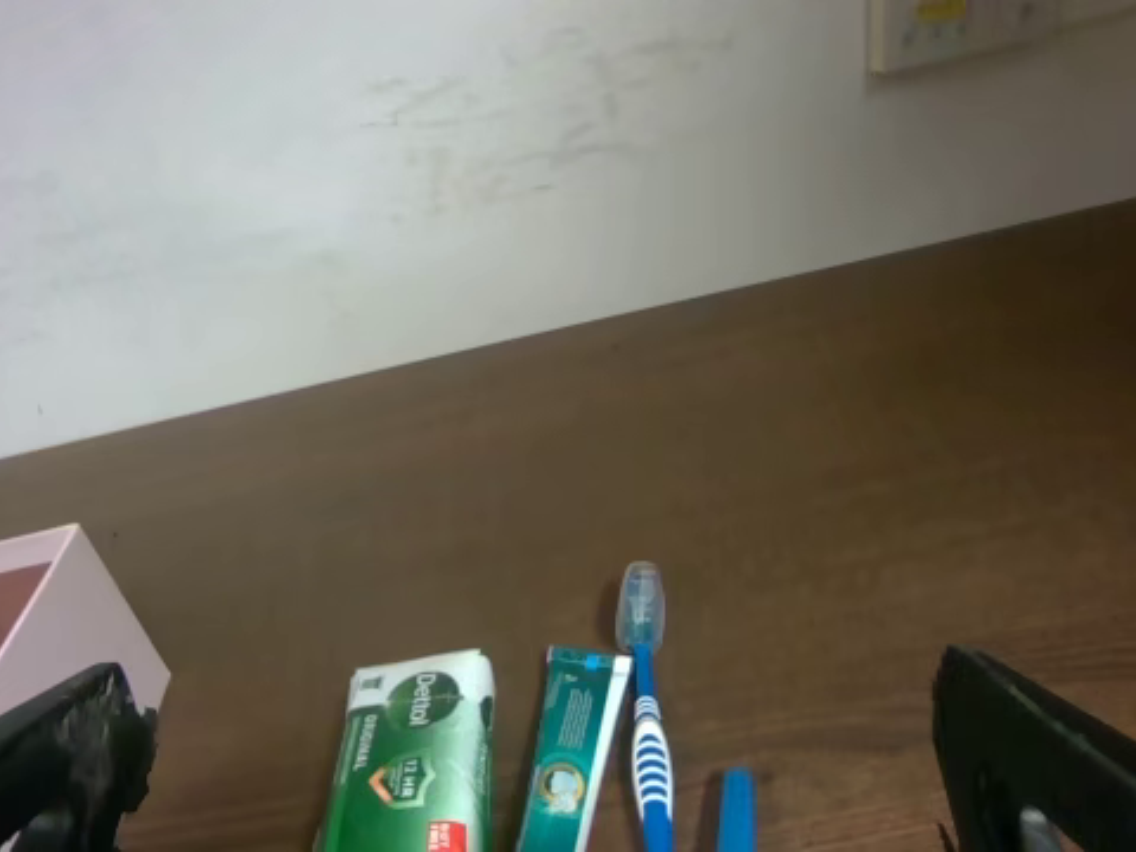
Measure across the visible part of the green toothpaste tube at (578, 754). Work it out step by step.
Real size ≈ 2.5 cm
Edges: (535, 747), (607, 759)
Apparent size = √((607 - 535)² + (759 - 747)²) = 73 px
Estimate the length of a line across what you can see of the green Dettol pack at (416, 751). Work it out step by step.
Real size ≈ 5.3 cm
Edges: (340, 749), (489, 754)
Apparent size = √((489 - 340)² + (754 - 749)²) = 149 px
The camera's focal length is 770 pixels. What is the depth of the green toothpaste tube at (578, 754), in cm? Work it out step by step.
Distance = focal length · real size / apparent size = 770 · 2.5 / 73 = 26.4 cm
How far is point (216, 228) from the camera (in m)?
0.568
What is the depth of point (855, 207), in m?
0.605
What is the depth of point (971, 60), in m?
0.564
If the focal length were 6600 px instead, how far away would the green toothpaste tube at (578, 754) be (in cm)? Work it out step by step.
Distance = focal length · real size / apparent size = 6600 · 2.5 / 73 = 226.0 cm
